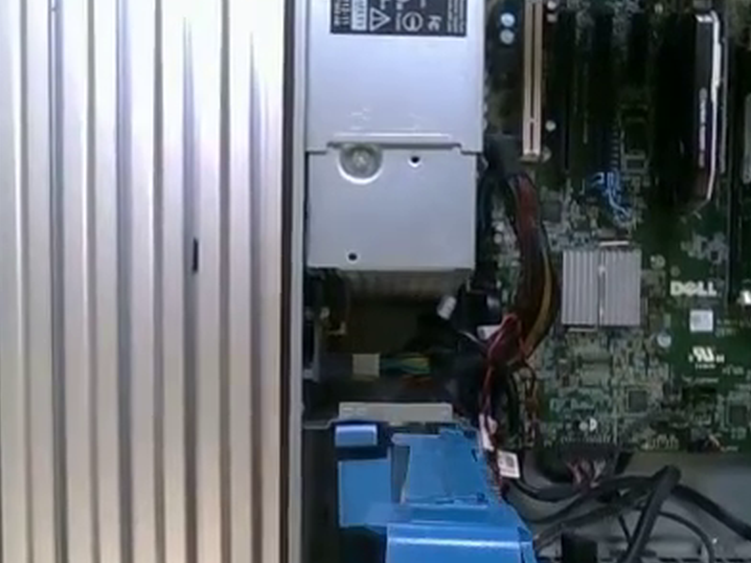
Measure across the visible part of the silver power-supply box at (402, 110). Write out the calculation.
Real size ≈ 6.4 cm
Opposite edges: (307, 110), (481, 110)
Size in pixels = 481 − 307 = 174 px
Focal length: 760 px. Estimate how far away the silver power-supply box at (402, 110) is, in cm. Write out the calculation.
Depth = focal length × real size ÷ size in pixels = 760 × 6.4 ÷ 174 = 28.0 cm
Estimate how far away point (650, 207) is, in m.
0.422
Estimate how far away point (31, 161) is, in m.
0.438
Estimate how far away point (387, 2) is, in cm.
27.6
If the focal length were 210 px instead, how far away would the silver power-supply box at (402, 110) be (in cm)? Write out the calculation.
Depth = focal length × real size ÷ size in pixels = 210 × 6.4 ÷ 174 = 7.7 cm
